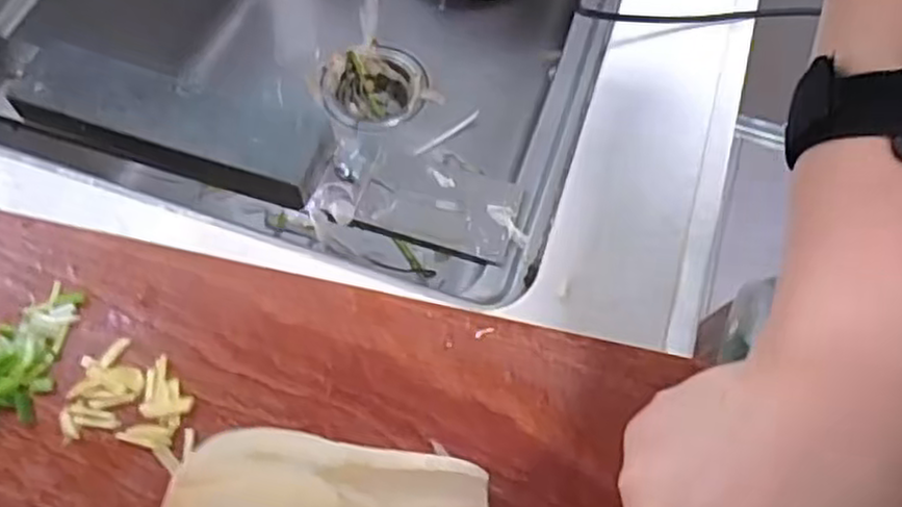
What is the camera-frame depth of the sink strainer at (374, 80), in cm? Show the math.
Opposite edges: (319, 85), (429, 85)
Physical span across the view ≈ 11.8 cm
Apparent span = 429 - 319 = 110 px
Focal length ≈ 740 px
Depth = focal length · physical span / apparent span = 740 · 11.8 / 110 = 79.4 cm
